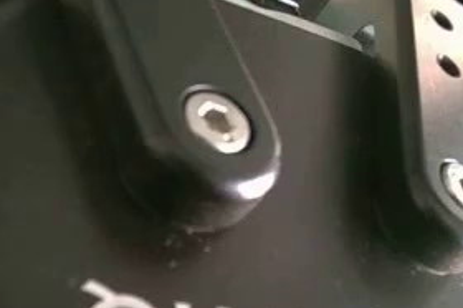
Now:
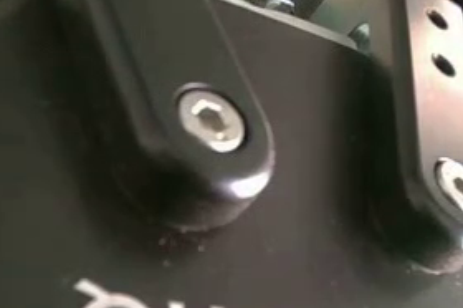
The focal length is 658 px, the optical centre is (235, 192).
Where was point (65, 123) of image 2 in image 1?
on the gripper
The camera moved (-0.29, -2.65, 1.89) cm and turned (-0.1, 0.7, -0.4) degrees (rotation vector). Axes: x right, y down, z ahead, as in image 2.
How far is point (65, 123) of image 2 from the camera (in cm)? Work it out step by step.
In image 1: it moves with the camera, so can't triangulate
Depth: about 6.4 cm
